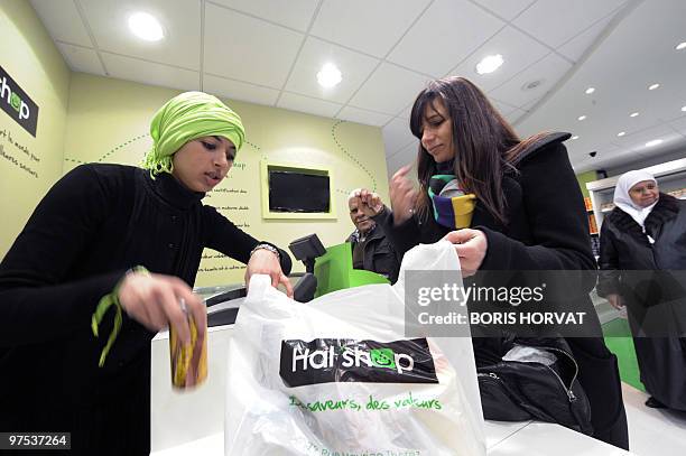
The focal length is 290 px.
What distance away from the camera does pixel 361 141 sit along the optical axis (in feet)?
9.41

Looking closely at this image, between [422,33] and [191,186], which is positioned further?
[422,33]

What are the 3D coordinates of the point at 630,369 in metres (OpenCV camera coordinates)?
(2.27, 1.11, 2.29)

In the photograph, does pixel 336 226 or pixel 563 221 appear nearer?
pixel 563 221

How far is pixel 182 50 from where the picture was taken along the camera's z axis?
1.80 m

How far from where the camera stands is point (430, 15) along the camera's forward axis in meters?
1.72

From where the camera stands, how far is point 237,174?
225cm

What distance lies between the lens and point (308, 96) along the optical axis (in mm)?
2377

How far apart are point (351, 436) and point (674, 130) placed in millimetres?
6590

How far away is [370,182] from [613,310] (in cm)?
245

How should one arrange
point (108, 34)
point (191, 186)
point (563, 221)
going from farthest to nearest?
point (108, 34) > point (191, 186) > point (563, 221)

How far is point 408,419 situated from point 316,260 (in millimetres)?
858

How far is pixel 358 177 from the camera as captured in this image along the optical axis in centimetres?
280

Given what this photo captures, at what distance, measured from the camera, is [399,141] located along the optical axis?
131 inches

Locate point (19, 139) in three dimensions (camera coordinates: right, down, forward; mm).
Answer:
(-1508, -413, 1354)

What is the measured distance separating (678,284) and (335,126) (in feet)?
8.70

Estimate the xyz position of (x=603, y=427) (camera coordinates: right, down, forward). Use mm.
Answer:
(498, 381, 554)

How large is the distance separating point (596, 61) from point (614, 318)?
228cm

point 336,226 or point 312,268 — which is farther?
point 336,226

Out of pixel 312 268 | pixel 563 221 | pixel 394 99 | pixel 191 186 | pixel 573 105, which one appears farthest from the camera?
pixel 573 105

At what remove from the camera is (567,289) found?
20.7 inches

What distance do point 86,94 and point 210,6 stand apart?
109 cm

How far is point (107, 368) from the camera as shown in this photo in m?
0.55
